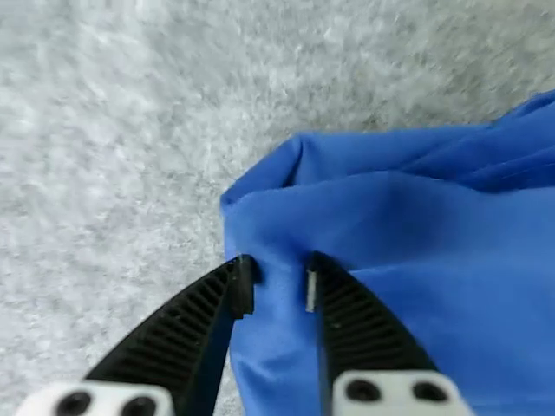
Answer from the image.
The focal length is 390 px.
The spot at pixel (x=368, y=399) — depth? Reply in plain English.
The distance from the camera to the spot at pixel (x=368, y=399) is 2.9 inches.
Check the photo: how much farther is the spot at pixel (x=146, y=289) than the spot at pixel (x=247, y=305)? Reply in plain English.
Measured from the camera, the spot at pixel (x=146, y=289) sits behind the spot at pixel (x=247, y=305) by 2.2 inches.
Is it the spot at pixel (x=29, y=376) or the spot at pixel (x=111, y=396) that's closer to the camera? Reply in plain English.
Between the spot at pixel (x=29, y=376) and the spot at pixel (x=111, y=396), the one closer to the camera is the spot at pixel (x=111, y=396).
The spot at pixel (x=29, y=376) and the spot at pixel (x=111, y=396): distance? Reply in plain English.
Measured in 3D, the distance from the spot at pixel (x=29, y=376) to the spot at pixel (x=111, y=396) is 6.6 inches.
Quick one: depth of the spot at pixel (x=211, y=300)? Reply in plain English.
The spot at pixel (x=211, y=300) appears at a camera distance of 4.4 inches.
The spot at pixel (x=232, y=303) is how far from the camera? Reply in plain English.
The spot at pixel (x=232, y=303) has a depth from the camera of 4.7 inches.
